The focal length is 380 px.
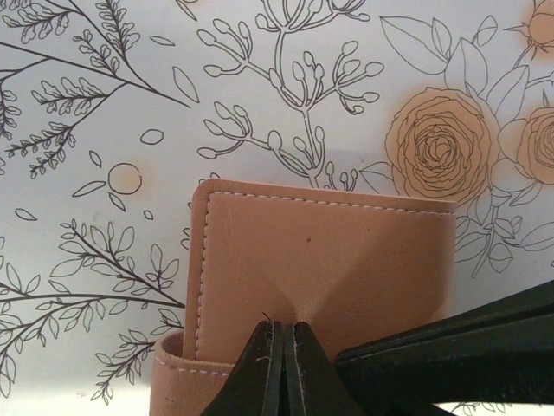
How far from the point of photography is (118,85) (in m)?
0.102

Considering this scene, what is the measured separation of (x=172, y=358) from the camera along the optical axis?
9.6 centimetres

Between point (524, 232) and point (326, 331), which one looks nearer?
point (326, 331)

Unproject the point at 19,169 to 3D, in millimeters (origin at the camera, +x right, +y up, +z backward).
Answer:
(-69, 10, -99)

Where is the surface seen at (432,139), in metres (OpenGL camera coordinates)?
(0.049, 0.022, -0.117)

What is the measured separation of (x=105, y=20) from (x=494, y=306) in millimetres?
121

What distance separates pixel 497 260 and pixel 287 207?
7.9 cm

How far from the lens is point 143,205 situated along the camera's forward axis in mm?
105

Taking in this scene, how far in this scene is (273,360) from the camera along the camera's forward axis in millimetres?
73

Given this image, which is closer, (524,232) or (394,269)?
(394,269)

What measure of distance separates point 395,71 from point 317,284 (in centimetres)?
6.9

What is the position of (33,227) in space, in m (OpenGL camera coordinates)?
(-0.066, -0.005, -0.101)

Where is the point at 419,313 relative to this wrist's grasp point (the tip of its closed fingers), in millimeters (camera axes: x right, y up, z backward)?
(36, 6, -6)

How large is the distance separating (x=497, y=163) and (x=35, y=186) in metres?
0.139

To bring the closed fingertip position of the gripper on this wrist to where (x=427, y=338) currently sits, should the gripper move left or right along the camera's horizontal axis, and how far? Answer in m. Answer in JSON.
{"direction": "right", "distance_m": 0.032}

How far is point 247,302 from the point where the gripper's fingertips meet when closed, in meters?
0.014

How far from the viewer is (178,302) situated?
0.356ft

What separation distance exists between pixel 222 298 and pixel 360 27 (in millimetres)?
87

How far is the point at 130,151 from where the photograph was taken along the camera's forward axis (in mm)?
103

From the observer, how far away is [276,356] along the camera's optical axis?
75 mm

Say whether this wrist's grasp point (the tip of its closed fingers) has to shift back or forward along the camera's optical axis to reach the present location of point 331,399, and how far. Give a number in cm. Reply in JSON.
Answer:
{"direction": "back", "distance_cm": 3.7}

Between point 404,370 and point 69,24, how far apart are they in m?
0.118

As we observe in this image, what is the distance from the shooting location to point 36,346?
0.103 metres

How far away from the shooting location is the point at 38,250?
10.2cm
